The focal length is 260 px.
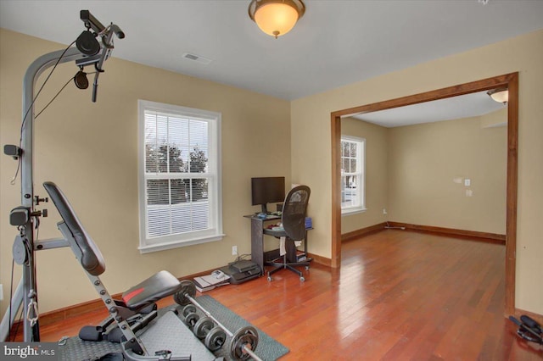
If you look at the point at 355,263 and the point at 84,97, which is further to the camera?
the point at 355,263

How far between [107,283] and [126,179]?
3.65 ft

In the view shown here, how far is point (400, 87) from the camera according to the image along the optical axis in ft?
10.5

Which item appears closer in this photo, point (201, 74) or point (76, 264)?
point (76, 264)

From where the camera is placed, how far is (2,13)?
2.03 metres

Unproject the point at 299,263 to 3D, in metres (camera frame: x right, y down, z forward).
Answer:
(0.41, 1.21, 3.78)

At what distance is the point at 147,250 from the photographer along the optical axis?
297 centimetres

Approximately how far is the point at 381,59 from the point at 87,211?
352 centimetres

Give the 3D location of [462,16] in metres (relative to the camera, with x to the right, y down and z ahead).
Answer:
(1.55, -1.33, 2.10)

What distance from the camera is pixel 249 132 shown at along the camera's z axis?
396 centimetres

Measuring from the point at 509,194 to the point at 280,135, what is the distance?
118 inches

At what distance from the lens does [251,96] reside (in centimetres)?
401

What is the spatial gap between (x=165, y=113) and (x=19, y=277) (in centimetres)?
211

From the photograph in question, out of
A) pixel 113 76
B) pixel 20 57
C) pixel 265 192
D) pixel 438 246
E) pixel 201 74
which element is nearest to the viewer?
pixel 20 57

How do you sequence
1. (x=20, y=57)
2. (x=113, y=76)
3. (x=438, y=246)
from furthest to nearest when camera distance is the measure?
(x=438, y=246), (x=113, y=76), (x=20, y=57)

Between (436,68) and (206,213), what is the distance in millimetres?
3302

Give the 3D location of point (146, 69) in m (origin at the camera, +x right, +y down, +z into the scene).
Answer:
(-1.45, -1.29, 3.00)

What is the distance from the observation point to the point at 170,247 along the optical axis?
3.15 m

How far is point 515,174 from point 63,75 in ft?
14.4

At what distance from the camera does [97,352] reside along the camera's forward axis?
6.64 feet

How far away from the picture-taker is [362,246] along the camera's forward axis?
5.11 m

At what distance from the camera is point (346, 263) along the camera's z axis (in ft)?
13.5

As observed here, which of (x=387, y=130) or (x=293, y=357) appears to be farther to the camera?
(x=387, y=130)
